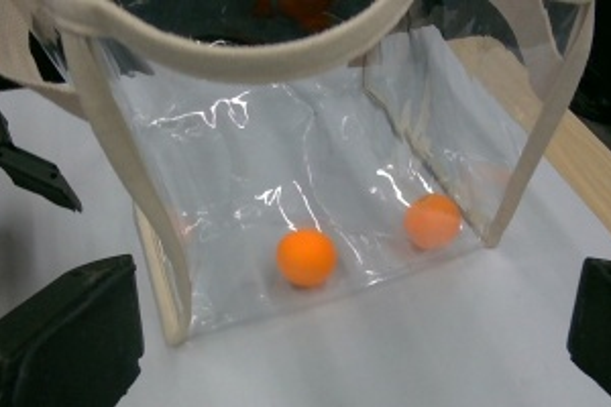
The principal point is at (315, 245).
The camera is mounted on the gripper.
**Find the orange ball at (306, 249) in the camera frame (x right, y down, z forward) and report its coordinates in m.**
(-0.006, 0.003, 0.285)

